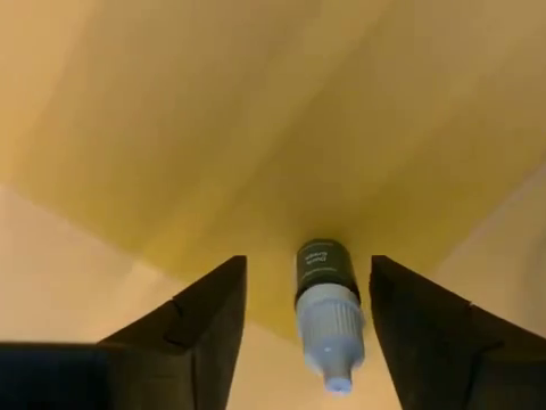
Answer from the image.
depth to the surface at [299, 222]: 12 cm
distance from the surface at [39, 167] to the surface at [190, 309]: 8 cm
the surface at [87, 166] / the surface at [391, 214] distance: 10 cm
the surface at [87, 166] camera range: 12 cm
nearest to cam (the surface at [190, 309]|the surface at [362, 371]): the surface at [190, 309]
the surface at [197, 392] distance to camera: 6 cm
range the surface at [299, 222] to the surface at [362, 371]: 7 cm
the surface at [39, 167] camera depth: 12 cm
